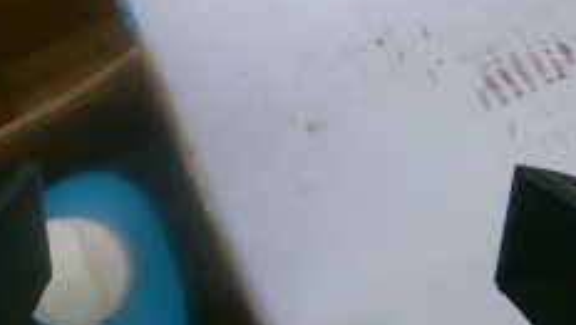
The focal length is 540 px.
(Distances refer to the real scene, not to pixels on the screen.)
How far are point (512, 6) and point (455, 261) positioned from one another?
7.04 inches

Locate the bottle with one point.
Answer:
[105, 306]

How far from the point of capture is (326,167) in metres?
0.361

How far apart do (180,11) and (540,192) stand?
316 millimetres

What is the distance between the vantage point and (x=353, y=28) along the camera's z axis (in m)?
0.374

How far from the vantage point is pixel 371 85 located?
1.217 ft

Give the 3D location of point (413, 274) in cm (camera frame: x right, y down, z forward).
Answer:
(7.9, 7.2, 36.0)

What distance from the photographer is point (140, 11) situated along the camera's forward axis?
1.187 ft

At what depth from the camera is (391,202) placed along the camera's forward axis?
1.191 feet

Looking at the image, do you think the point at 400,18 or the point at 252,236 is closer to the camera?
the point at 252,236

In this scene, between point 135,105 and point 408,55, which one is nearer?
point 135,105

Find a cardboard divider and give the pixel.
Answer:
(28, 117)

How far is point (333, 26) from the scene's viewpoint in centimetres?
37.3

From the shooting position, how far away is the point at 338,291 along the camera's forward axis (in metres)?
0.353

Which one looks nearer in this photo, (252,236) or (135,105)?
(135,105)

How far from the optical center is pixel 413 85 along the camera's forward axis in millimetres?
374

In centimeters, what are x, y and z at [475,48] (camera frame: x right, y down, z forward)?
(12.5, -7.7, 38.1)

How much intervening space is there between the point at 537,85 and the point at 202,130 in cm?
22.6

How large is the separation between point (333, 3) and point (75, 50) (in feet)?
0.588
